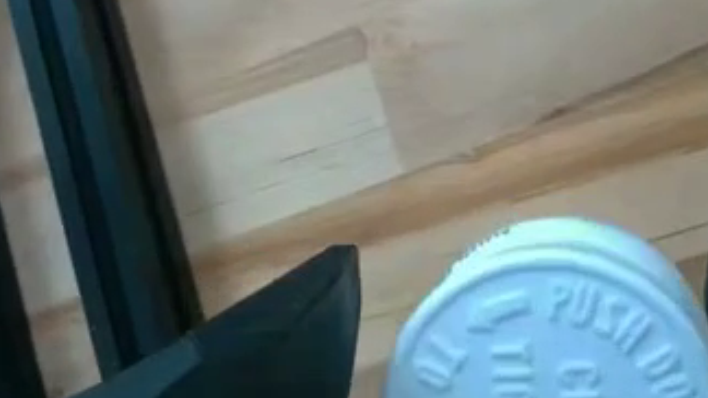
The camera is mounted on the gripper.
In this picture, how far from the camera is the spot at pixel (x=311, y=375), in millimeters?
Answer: 87 millimeters
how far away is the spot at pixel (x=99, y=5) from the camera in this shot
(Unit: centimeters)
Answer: 21.2 centimeters
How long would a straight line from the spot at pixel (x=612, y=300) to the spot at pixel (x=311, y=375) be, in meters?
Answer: 0.038 meters
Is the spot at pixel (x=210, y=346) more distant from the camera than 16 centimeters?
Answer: No
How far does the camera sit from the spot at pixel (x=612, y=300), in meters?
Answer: 0.086 meters
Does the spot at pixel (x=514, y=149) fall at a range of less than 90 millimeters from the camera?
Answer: No
